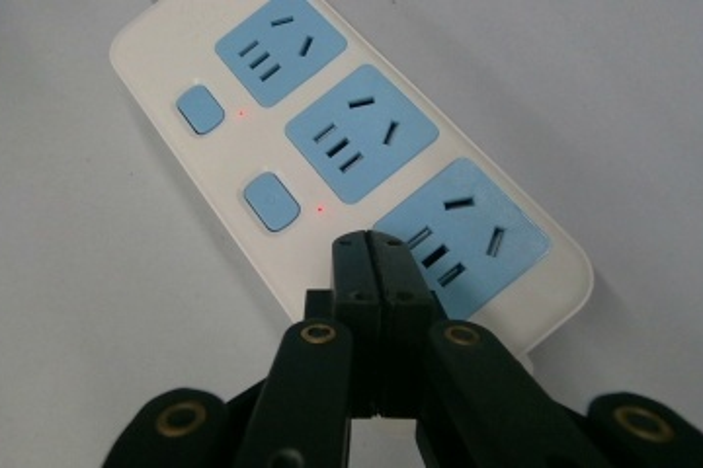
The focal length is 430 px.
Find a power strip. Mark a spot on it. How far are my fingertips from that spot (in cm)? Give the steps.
Where the fingertips would meet: at (355, 258), depth ≈ 11.2 cm
Power strip: at (317, 149), depth ≈ 12.6 cm
Forward = object depth − fingertip depth = 12.6 − 11.2 = 1.4 cm
Right of the fingertips ≈ -1.0 cm
Down from the fingertips ≈ -3.2 cm
Distance = √(forward² + right² + down²) = √(1.4² + (-1.0)² + (-3.2)²) = 3.6 cm
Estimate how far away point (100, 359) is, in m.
0.154
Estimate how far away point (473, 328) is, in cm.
7.0
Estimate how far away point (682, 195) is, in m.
0.130
